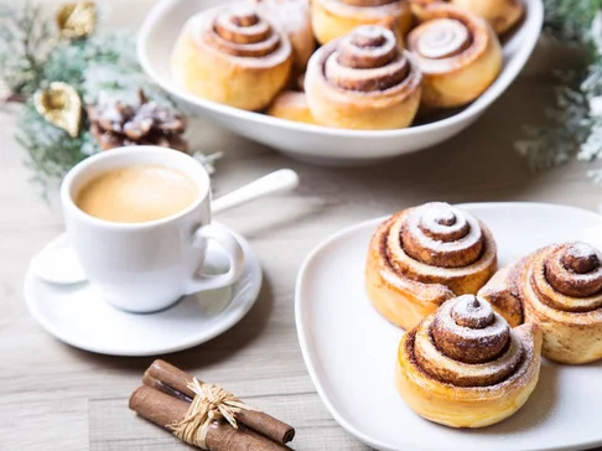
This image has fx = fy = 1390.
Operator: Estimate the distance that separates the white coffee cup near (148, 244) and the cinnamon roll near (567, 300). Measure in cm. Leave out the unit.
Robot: 21.8
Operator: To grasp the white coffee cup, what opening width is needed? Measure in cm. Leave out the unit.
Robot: 8.6
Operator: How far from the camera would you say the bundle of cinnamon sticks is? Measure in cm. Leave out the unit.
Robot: 68.6
